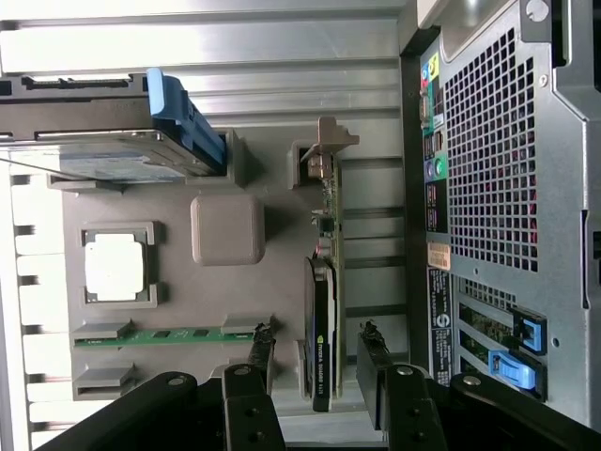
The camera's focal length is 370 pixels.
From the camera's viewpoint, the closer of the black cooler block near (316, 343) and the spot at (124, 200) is the black cooler block near (316, 343).
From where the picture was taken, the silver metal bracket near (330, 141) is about 16.8 centimeters away.
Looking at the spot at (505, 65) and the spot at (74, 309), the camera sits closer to the spot at (505, 65).
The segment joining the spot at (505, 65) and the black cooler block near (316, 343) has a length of 17.6 centimeters.
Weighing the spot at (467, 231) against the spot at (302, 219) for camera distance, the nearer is the spot at (467, 231).
